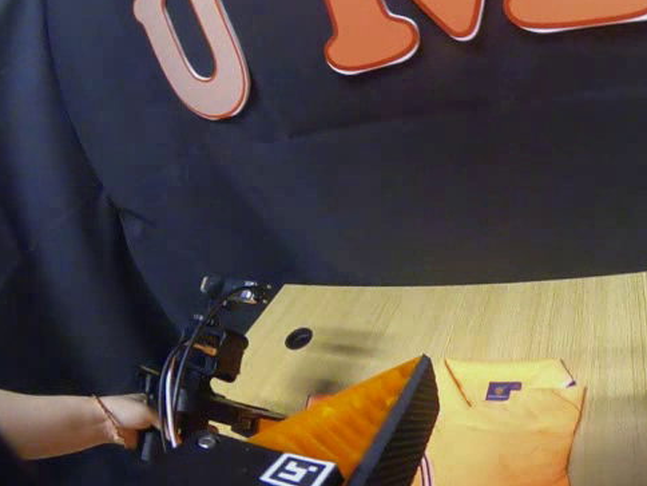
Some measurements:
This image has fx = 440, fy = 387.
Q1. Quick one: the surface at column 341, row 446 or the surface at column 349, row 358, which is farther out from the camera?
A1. Looks like the surface at column 349, row 358.

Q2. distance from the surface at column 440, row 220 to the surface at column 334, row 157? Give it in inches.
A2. It's about 6.6in.

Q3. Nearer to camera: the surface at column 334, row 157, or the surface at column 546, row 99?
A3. It's the surface at column 546, row 99.

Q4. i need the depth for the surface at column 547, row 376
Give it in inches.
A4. I'd estimate 16.2in.

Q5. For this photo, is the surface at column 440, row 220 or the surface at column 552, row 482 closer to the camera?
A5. The surface at column 552, row 482.

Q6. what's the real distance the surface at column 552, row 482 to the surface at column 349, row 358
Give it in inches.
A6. About 13.8in, straight-line.

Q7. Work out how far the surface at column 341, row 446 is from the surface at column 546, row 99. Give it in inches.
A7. That's roughly 15.2in.

